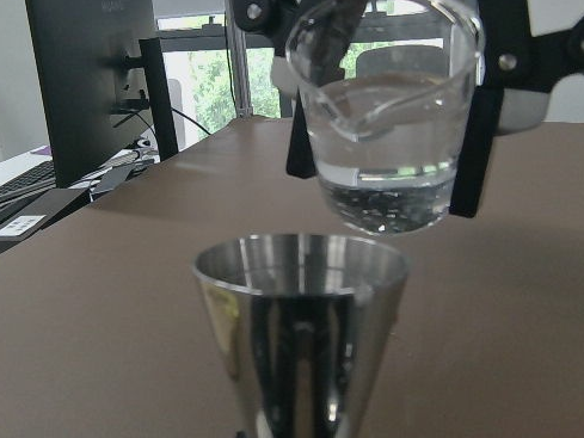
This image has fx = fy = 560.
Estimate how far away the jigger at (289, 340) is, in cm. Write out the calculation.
Actual size ~ 3.5 cm
Opposite edges: (216, 340), (385, 340)
Size in the image = 385 - 216 = 169 px
Distance from the camera = focal length * actual size / size in the image = 560 * 3.5 / 169 = 11.6 cm
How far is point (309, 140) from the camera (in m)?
0.180
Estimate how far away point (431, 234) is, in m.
0.682
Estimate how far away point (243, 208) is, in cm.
81.7
